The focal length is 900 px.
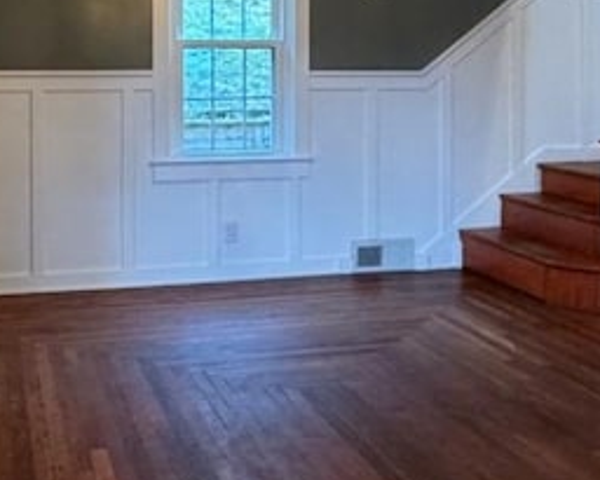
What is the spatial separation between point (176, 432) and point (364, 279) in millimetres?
2380

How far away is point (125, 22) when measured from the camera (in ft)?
16.0

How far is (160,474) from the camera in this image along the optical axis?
2.85 m

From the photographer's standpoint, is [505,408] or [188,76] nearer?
[505,408]

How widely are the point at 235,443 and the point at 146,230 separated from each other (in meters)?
2.26

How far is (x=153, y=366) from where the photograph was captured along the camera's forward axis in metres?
3.81

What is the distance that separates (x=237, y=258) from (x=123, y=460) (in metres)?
2.46

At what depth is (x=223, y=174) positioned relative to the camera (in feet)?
17.0

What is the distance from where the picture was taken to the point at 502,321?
4571 millimetres

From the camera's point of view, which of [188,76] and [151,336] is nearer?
[151,336]

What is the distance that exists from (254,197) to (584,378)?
218cm

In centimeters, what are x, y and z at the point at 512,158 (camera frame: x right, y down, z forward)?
(132, -53, 574)

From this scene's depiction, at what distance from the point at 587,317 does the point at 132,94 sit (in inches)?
104

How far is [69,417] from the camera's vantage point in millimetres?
3257

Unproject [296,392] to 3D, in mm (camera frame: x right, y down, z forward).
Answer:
(-20, 562, 3563)

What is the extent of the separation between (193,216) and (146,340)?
1194mm

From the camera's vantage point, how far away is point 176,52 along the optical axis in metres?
5.00

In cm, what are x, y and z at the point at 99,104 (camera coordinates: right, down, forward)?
(-112, -76, 492)

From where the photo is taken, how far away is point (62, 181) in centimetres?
495

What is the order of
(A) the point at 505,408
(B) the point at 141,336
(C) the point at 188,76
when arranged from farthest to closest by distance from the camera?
(C) the point at 188,76, (B) the point at 141,336, (A) the point at 505,408

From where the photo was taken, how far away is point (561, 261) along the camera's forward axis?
4.89m

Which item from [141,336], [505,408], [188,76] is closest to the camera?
[505,408]

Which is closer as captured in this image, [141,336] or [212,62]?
[141,336]
